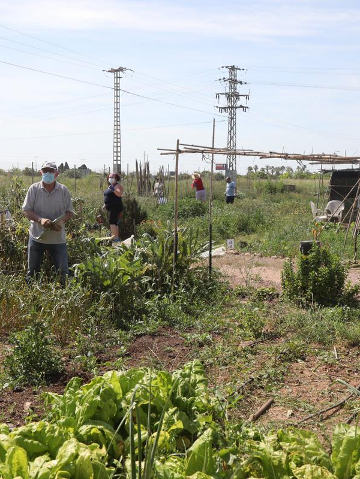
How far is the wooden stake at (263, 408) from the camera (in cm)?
351.6
